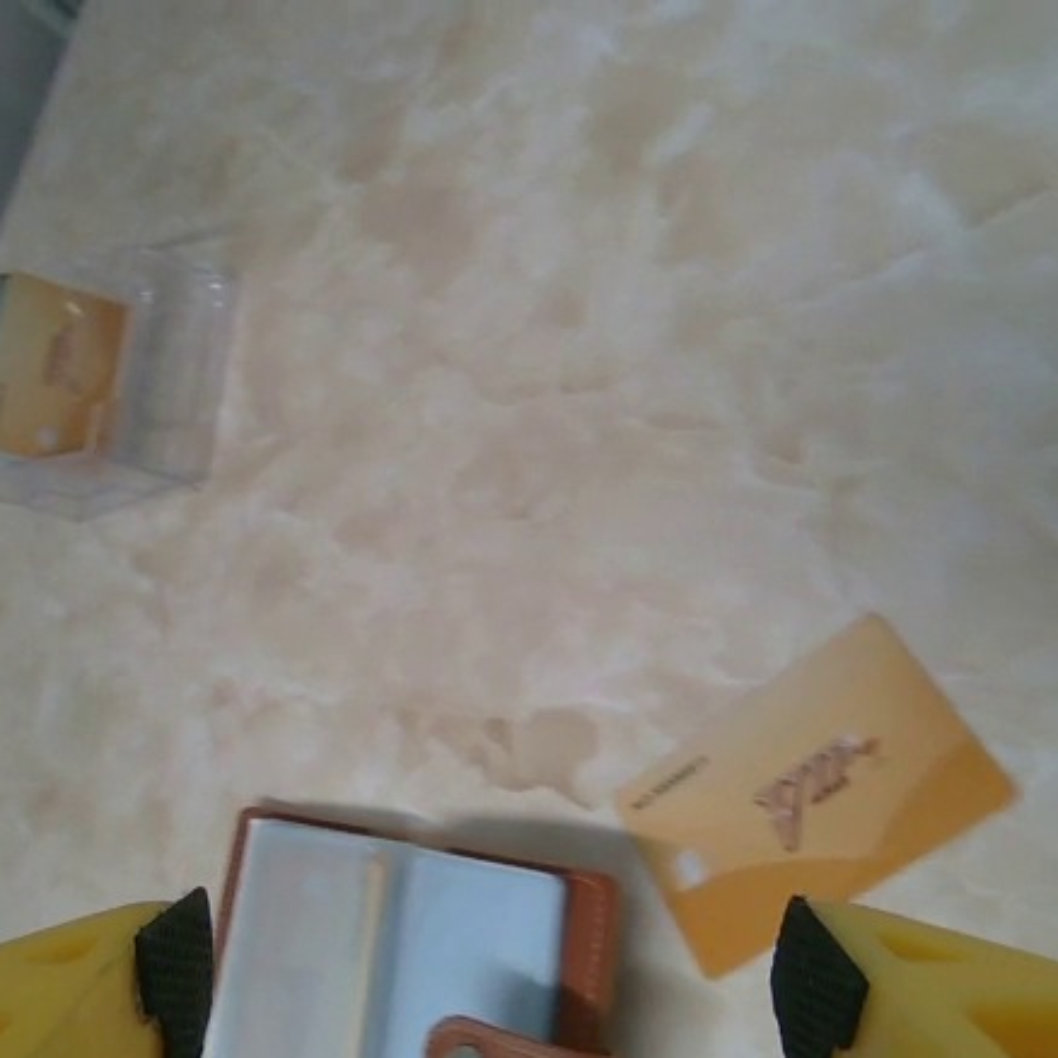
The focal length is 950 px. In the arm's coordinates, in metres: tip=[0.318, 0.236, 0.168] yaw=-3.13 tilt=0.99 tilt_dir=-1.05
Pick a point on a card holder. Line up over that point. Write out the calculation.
Card holder: at (416, 991)
Spot straight below the gripper: (896, 949)
Error right in the image ≈ -0.123 m
Error up in the image ≈ -0.011 m
Image right, in the arm's axes = (cos(yaw), sin(yaw)) = (cos(-3.13), sin(-3.13)) = (-1.000, -0.012)
Image up, in the arm's axes = (-sin(yaw), cos(yaw)) = (0.012, -1.000)
Move = error right × image right + error up × image up = -0.123 × (-1.000, -0.012) + (-0.011) × (0.012, -1.000) = (0.123, 0.012) m
Target = tip + move = (0.318, 0.236) + (0.123, 0.012) = (0.441, 0.248) m
Distance to move = √(0.123² + 0.012²) = 0.124 m
Lined up to begin with (within 0.02 m)? 0.124 ≥ 0.02, so no
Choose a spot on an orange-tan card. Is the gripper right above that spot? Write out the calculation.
Orange-tan card: at (846, 766)
Spot straight below the gripper: (896, 949)
Error right in the image ≈ -0.005 m
Error up in the image ≈ 0.041 m
Image right, in the arm's axes = (cos(yaw), sin(yaw)) = (cos(-3.13), sin(-3.13)) = (-1.000, -0.012)
Image up, in the arm's axes = (-sin(yaw), cos(yaw)) = (0.012, -1.000)
Move = error right × image right + error up × image up = -0.005 × (-1.000, -0.012) + 0.041 × (0.012, -1.000) = (0.005, -0.041) m
Target = tip + move = (0.318, 0.236) + (0.005, -0.041) = (0.323, 0.195) m
Distance to move = √(0.005² + (-0.041)²) = 0.041 m
Lined up (within 0.02 m)? 0.041 ≥ 0.02, so no
